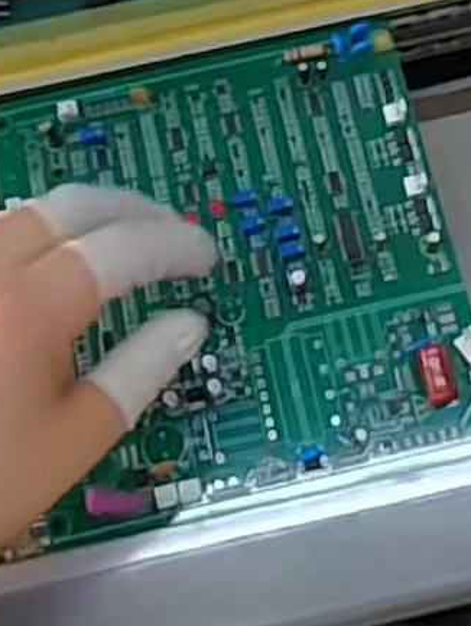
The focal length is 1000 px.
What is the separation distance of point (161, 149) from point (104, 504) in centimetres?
14.6

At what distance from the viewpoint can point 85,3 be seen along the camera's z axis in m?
0.42

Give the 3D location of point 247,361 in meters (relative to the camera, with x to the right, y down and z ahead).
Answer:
(0.005, 0.018, 0.399)

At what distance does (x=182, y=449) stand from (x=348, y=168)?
0.13m

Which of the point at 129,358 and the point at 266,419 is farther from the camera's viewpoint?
the point at 266,419

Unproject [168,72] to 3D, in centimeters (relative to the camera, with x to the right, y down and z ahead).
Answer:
(-2.9, -10.5, 43.1)

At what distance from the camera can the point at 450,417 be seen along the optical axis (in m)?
0.39

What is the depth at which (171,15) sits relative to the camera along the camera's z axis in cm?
42.6

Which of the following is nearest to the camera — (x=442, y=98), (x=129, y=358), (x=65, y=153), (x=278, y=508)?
(x=129, y=358)

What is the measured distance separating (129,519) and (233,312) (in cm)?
8.7

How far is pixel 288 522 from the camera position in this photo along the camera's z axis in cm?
37.9

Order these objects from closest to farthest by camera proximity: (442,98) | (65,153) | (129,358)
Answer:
1. (129,358)
2. (65,153)
3. (442,98)

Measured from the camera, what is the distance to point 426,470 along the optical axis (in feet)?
1.25

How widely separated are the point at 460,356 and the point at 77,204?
170 mm

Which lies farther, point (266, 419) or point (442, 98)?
point (442, 98)

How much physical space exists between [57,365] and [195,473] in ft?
0.42

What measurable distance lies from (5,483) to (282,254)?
16.2cm

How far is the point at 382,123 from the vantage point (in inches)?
16.41

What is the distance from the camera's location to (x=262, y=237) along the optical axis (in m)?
0.41

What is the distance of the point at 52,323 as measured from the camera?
273mm

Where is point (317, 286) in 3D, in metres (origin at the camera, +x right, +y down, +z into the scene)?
(0.033, -0.011, 0.403)

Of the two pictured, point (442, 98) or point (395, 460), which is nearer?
point (395, 460)

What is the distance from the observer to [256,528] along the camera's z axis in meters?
0.38
